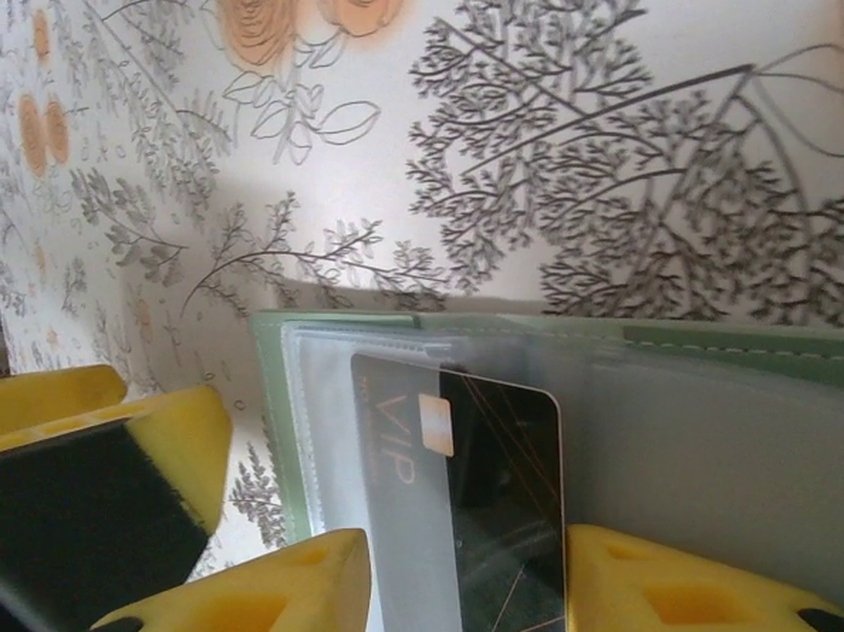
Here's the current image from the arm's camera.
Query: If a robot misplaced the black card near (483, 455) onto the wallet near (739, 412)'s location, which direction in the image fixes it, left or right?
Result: Left
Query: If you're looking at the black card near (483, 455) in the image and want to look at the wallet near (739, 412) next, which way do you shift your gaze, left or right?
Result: Right
